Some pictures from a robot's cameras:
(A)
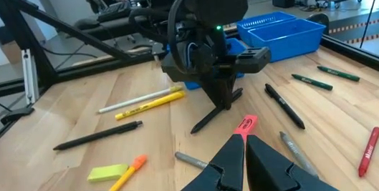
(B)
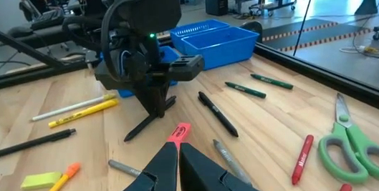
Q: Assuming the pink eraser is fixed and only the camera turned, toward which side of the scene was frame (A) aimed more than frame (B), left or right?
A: left
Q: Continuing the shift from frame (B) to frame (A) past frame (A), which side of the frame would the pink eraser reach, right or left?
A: right
